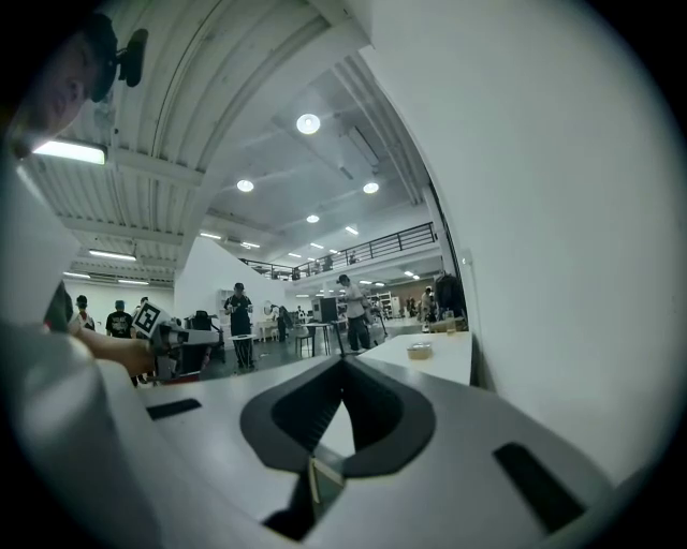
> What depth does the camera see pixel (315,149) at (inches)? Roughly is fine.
156 inches.
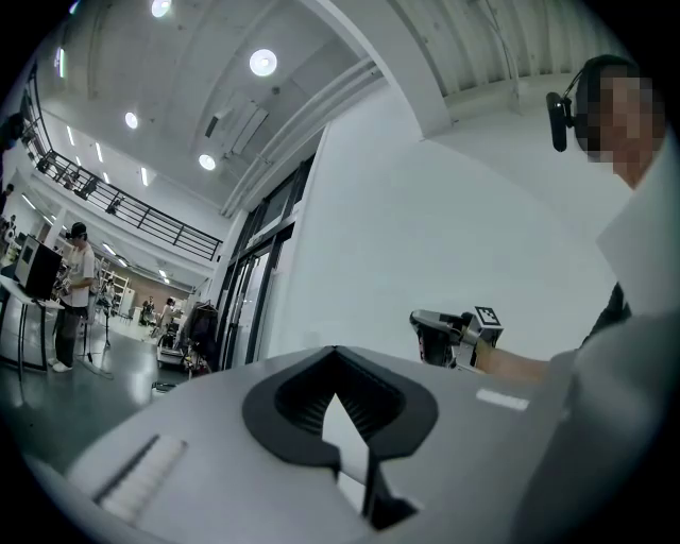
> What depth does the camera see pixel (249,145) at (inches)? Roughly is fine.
131 inches.
